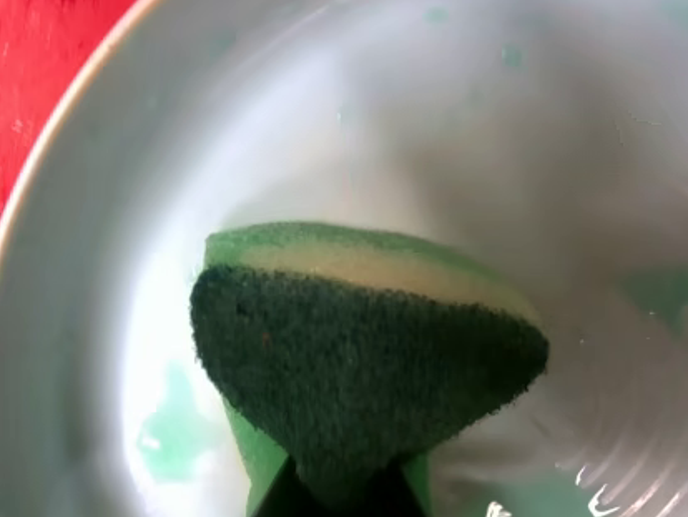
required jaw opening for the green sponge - 4.4 cm.
